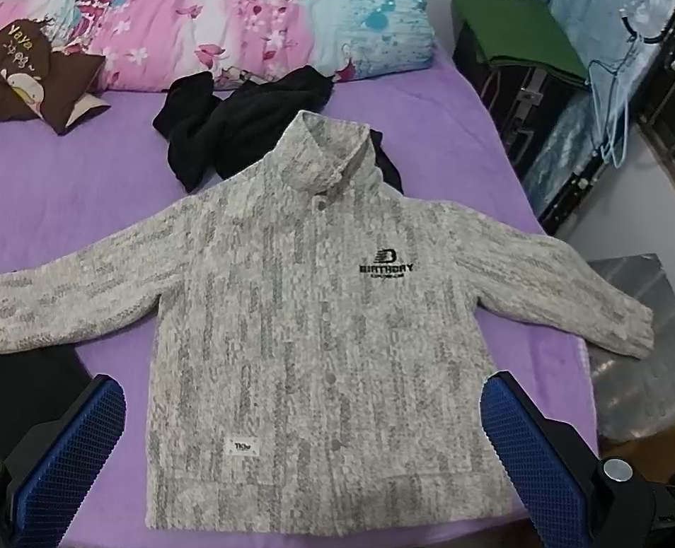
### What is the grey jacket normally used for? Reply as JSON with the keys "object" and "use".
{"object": "grey jacket", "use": "worn on the upper body to keep warm"}

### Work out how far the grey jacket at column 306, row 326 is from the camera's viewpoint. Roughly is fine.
56 centimetres.

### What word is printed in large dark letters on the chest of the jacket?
BIRTHDAY

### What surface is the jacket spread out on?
a bed with a purple cover

